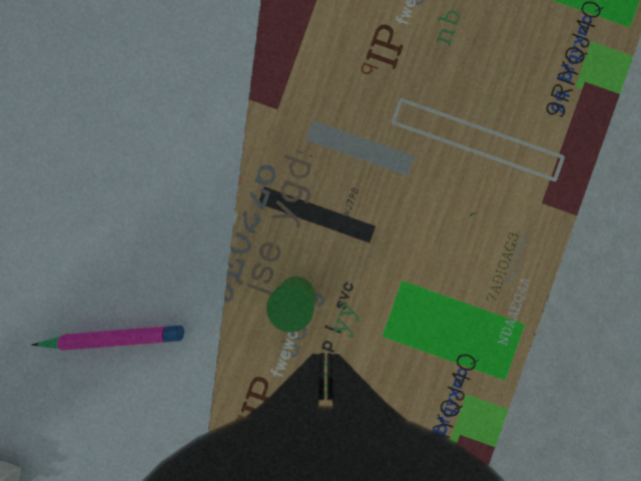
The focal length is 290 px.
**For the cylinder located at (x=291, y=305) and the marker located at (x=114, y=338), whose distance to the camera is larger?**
the marker

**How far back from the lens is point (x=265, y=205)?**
25.4 cm

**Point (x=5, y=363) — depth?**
25.3 cm

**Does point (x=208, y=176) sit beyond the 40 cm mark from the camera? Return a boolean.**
false

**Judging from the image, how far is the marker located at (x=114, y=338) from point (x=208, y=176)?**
15.3 cm

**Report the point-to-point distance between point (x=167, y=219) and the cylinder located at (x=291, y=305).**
13.8 cm

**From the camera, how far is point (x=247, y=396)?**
25.4 cm

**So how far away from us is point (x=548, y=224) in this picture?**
25.4 cm

